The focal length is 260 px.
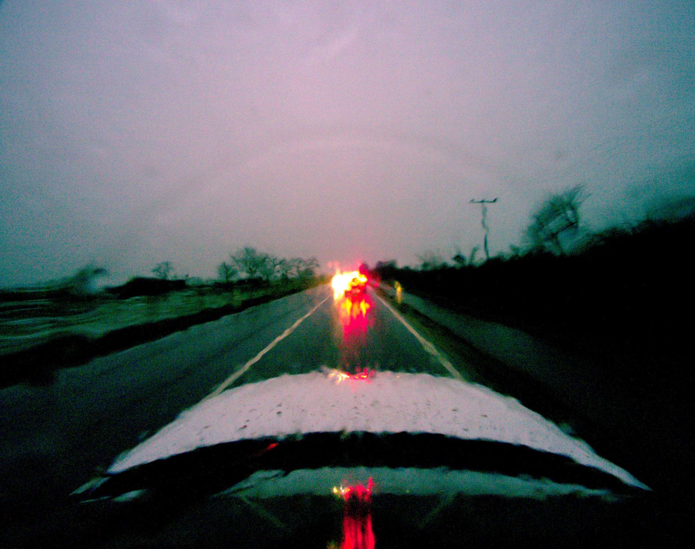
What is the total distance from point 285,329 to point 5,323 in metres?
23.5

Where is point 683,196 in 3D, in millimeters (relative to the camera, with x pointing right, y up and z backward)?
(6677, 1532, -5248)

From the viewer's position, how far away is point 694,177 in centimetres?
484

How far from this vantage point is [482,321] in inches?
342

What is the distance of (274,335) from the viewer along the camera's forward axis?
6.39 m

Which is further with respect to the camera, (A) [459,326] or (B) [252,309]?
(B) [252,309]

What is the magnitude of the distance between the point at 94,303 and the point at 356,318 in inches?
1225

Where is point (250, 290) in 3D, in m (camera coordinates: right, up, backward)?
(-9.43, -1.57, -24.03)

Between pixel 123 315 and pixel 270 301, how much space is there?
1120 cm

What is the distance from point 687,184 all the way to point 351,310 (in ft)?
56.7

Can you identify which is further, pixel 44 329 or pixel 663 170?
pixel 44 329

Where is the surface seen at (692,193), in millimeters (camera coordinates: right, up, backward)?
(6460, 1479, -4933)

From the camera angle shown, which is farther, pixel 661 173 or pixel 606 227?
pixel 606 227

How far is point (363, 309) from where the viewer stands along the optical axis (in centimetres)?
2030

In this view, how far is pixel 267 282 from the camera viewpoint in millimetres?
28130

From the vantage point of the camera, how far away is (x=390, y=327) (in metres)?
7.45

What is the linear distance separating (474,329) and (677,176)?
514cm

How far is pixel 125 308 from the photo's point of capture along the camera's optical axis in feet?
79.7

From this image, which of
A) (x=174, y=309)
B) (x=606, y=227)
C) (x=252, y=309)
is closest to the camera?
(x=606, y=227)

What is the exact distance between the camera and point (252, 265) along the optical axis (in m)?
61.3

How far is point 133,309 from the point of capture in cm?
2300

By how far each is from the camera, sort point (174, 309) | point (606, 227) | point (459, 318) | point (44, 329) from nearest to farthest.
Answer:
point (606, 227), point (459, 318), point (44, 329), point (174, 309)

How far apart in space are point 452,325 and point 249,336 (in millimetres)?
6007
